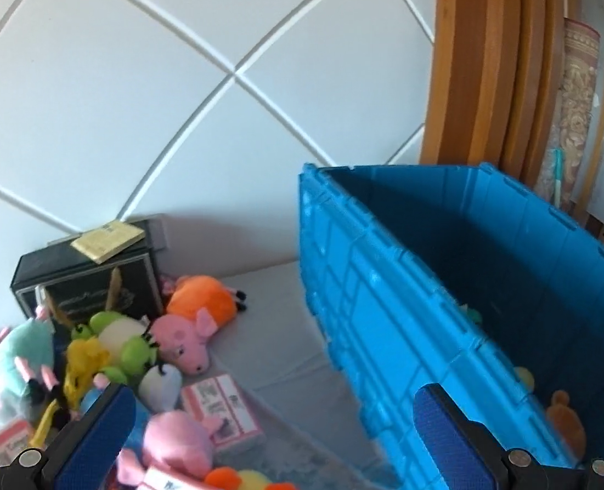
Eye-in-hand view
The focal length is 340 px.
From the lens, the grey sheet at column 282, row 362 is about 564 millimetres away.
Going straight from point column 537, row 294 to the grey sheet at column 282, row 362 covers 489 millimetres.
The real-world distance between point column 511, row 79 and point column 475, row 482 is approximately 894 millimetres.
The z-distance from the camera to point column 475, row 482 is 61 millimetres.
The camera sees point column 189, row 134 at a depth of 589 millimetres.
